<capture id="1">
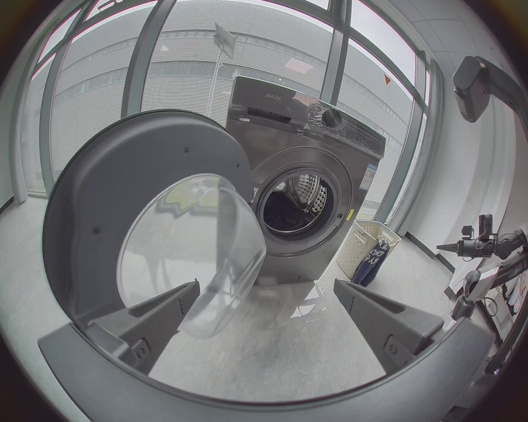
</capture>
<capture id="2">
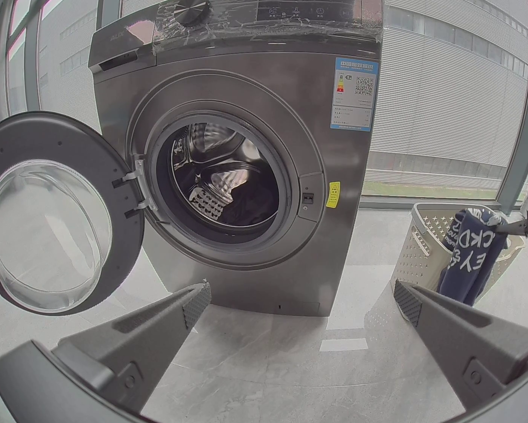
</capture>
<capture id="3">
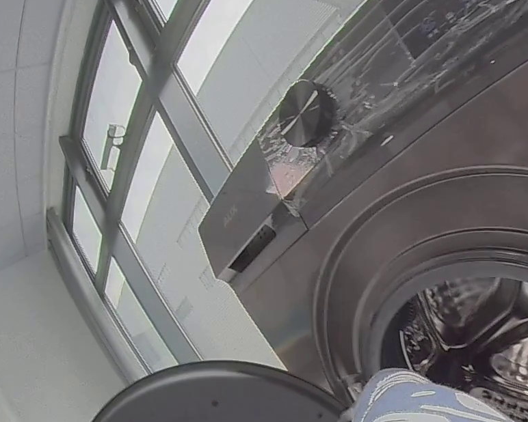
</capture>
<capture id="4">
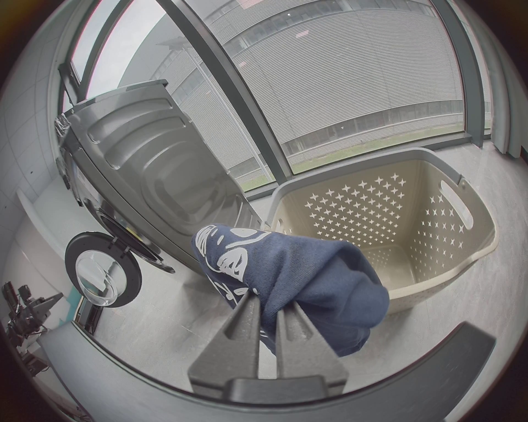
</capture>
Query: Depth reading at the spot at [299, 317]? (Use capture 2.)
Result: Looks like 62.1 cm.
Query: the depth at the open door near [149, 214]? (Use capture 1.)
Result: Maybe 13.2 cm.
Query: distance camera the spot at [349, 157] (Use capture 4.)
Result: It's 78.7 cm away.
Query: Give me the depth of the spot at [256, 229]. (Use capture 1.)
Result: 30.4 cm.
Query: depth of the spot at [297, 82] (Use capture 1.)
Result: Looks like 86.5 cm.
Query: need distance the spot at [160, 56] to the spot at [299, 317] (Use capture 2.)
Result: 77.5 cm or so.
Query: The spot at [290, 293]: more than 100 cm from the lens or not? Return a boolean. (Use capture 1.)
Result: false
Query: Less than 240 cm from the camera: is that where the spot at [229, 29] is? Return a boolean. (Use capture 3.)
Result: true
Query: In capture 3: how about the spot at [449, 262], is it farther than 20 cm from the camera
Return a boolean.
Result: true
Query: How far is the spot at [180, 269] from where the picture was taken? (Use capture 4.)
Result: 40.7 cm, roughly.
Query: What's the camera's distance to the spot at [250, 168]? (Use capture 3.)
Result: It's roughly 42.4 cm from the lens.
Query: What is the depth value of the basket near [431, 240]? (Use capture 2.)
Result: Around 39.3 cm.
